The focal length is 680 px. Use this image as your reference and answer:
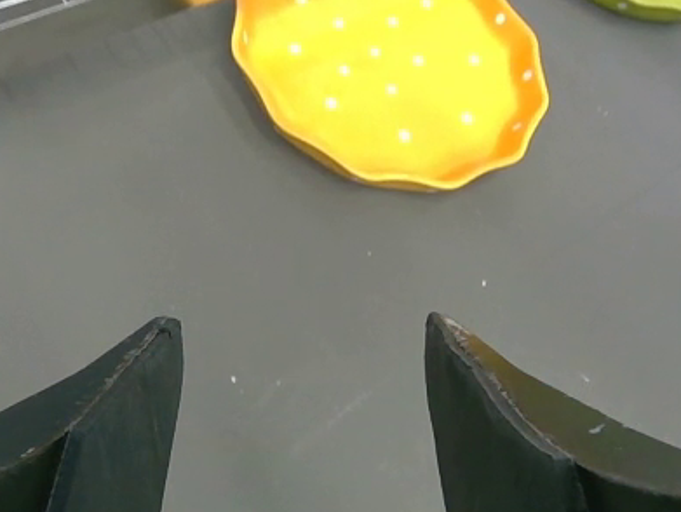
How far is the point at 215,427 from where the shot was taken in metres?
0.306

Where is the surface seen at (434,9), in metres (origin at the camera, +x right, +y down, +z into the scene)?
(0.061, -0.161, 0.445)

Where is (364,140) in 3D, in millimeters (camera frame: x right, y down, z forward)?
(13, -65, 385)

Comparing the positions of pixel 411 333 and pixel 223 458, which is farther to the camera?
pixel 411 333

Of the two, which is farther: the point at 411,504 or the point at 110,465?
the point at 411,504

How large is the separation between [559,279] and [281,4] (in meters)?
0.231

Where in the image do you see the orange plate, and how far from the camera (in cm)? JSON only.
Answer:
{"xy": [391, 61], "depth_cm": 41.6}

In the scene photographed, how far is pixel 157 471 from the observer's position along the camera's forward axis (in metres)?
0.123

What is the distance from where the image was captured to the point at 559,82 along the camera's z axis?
46.4 centimetres

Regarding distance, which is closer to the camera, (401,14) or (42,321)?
(42,321)

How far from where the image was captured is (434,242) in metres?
0.382

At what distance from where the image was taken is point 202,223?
1.137 ft

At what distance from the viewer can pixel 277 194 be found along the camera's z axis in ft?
1.201

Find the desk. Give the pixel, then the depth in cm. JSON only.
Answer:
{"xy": [253, 262], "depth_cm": 34.6}

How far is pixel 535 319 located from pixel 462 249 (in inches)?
2.15

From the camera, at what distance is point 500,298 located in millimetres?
379

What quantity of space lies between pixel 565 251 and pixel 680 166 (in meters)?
0.124

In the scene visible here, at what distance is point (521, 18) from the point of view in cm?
48.2

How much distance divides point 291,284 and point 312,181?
0.208 feet
